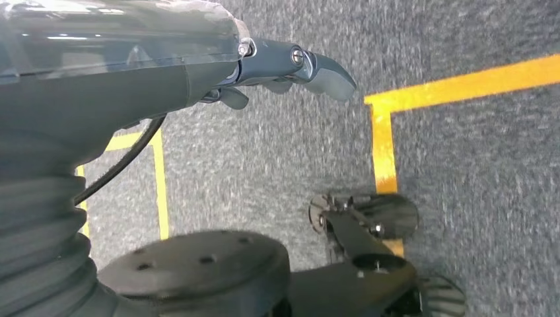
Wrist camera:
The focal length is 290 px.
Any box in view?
nope

Point to the carpet, then give the depth in cm.
(461, 152), 24.3 cm

Taking 10 cm as the threshold, is pixel (496, 107) beyond it from the camera?
yep

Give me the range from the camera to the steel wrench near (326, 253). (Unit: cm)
The camera can't see the steel wrench from here.

Now determine: pixel (392, 30) or pixel (506, 265), which is farther from the camera?
My answer is pixel (392, 30).

